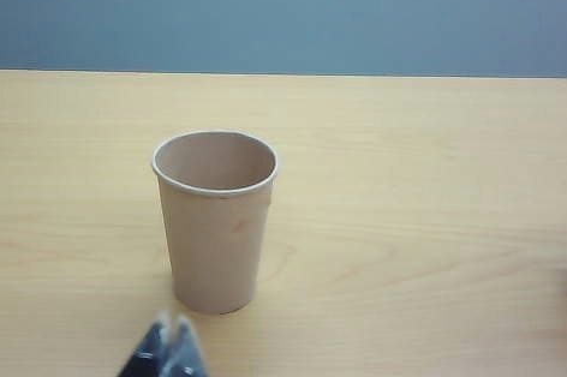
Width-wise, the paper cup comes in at 2 inches.
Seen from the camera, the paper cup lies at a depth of 11 inches.
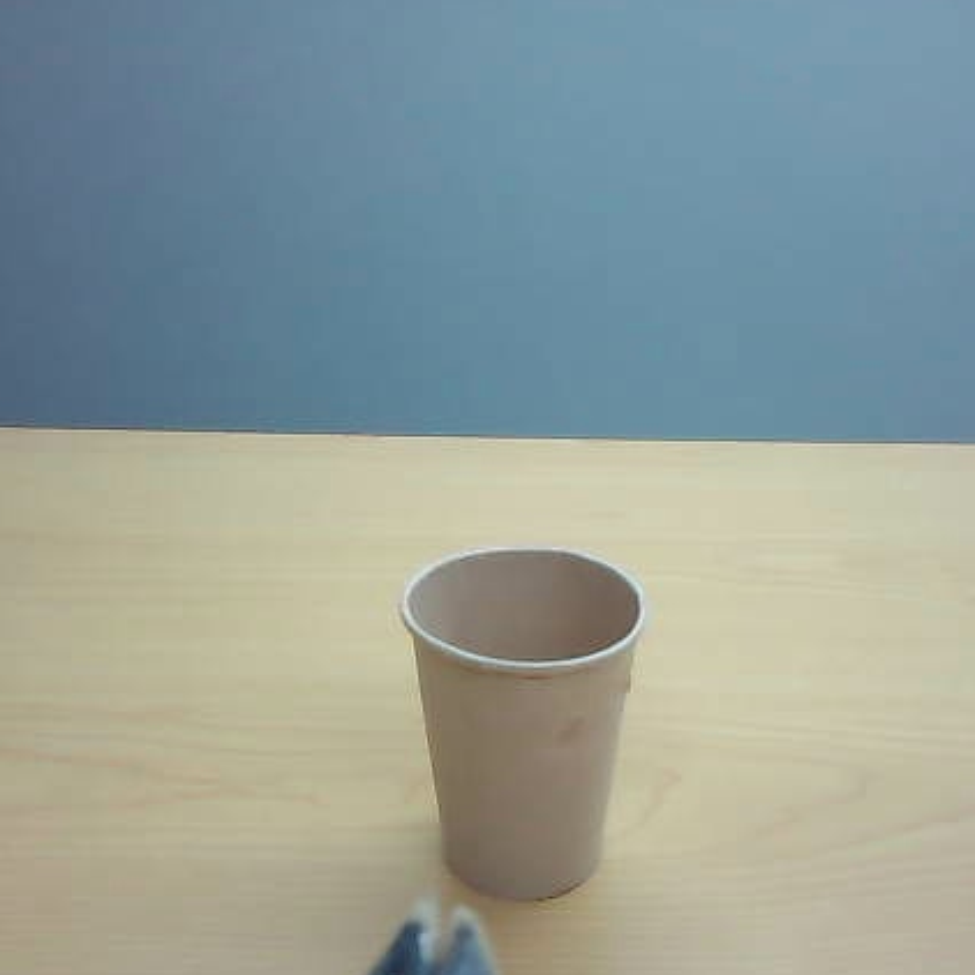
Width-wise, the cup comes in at 2 inches.
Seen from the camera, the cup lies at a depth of 11 inches.
